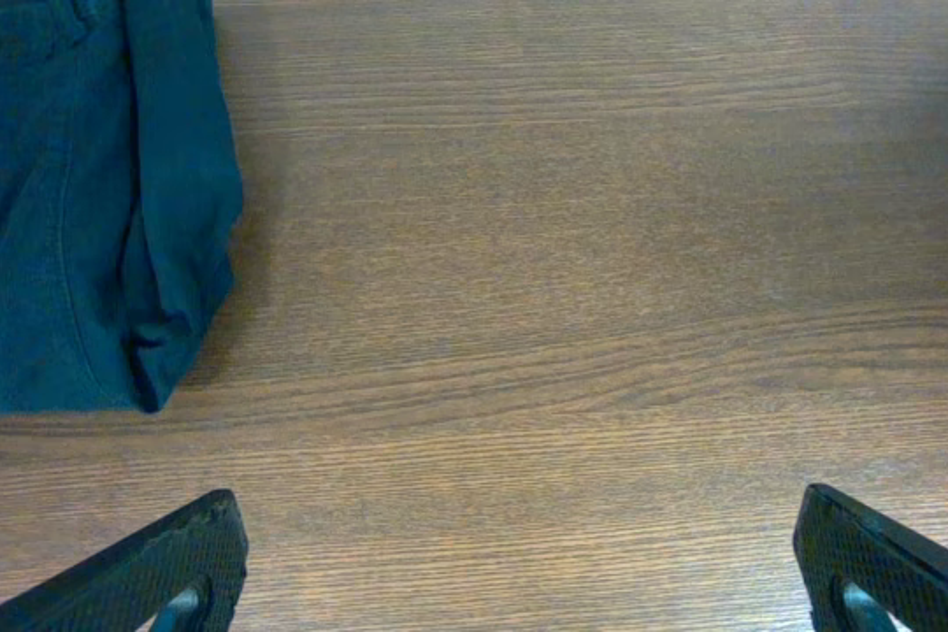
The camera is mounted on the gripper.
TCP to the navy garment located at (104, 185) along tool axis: 8 in
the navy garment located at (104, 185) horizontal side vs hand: left
